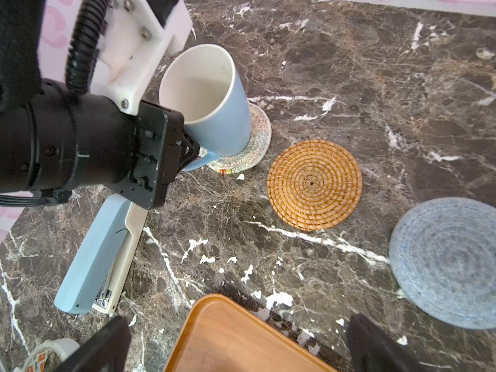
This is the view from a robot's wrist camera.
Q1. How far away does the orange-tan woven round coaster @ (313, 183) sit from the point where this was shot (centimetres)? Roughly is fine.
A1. About 27 centimetres.

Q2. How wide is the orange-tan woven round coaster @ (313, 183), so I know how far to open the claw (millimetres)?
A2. About 106 millimetres.

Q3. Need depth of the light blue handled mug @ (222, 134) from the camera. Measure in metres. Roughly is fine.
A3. About 0.24 metres.

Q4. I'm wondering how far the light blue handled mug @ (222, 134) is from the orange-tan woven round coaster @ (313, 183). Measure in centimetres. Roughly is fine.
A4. About 12 centimetres.

